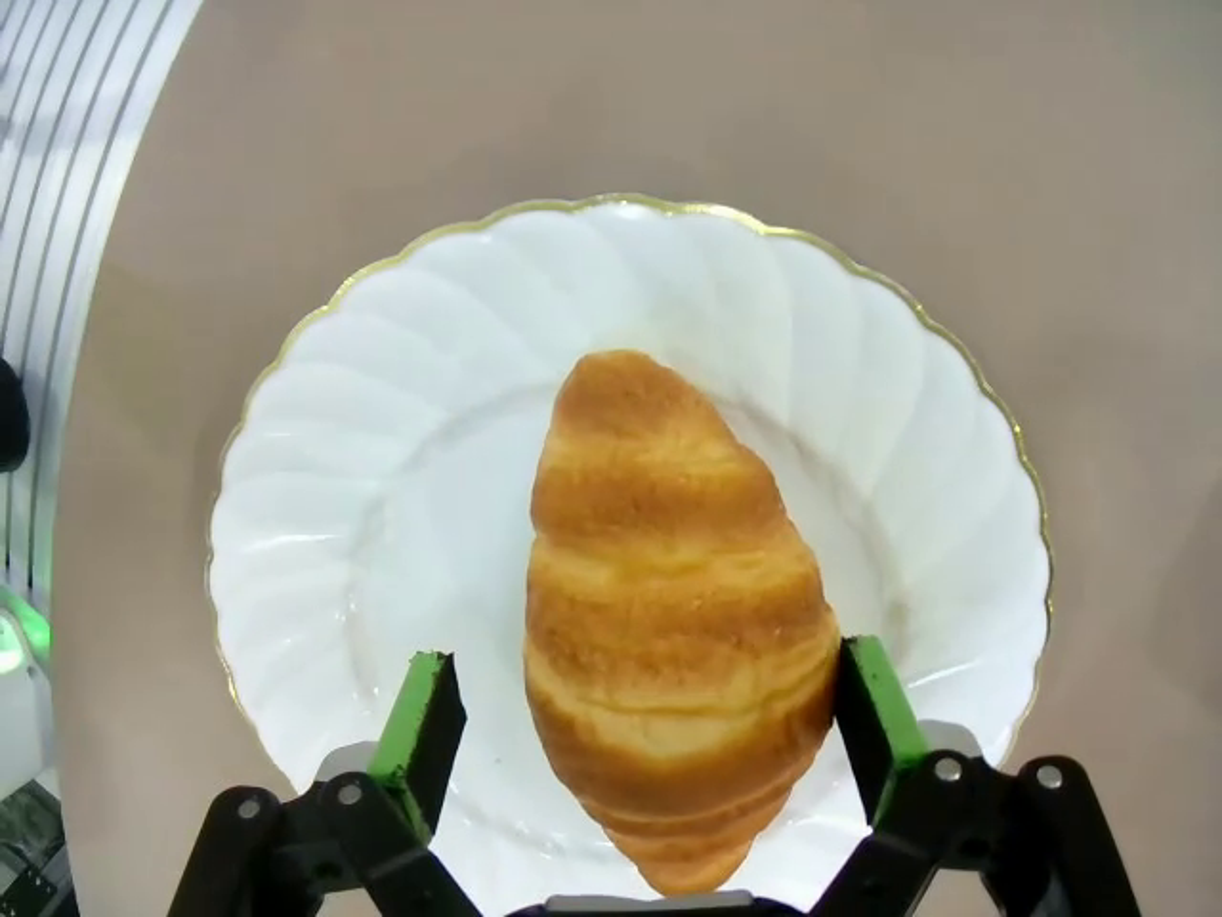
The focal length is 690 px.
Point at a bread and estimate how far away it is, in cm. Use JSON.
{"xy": [680, 650], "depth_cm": 12.2}
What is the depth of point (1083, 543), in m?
0.155
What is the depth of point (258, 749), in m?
0.204
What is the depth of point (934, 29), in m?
0.125
